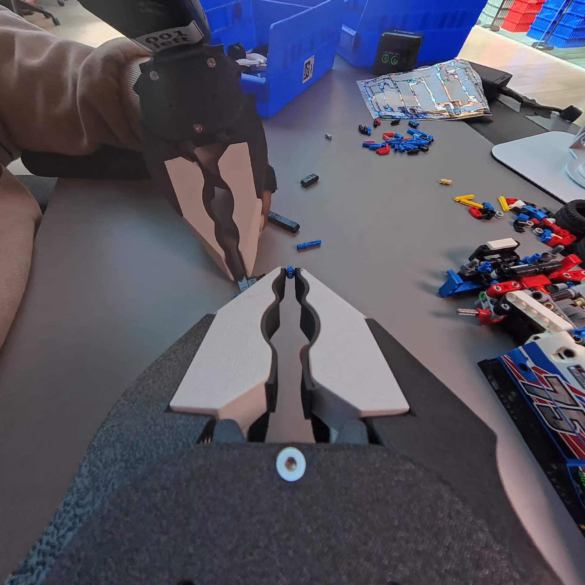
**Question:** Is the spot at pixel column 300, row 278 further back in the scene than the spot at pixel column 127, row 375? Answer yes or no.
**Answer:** No.

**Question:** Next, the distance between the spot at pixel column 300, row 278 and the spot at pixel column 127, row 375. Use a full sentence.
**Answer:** Going straight from the spot at pixel column 300, row 278 to the spot at pixel column 127, row 375 covers 14.4 cm.

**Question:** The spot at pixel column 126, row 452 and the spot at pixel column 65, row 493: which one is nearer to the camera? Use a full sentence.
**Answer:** Of the spot at pixel column 65, row 493 and the spot at pixel column 126, row 452, the one nearer the lens is the spot at pixel column 126, row 452.

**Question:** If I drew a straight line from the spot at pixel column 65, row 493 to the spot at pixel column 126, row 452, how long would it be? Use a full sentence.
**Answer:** Measured point to point, the spot at pixel column 65, row 493 and the spot at pixel column 126, row 452 are 14.2 cm apart.

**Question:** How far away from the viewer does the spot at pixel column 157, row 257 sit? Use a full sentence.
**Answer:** Measured from the camera, the spot at pixel column 157, row 257 is 22.9 cm away.

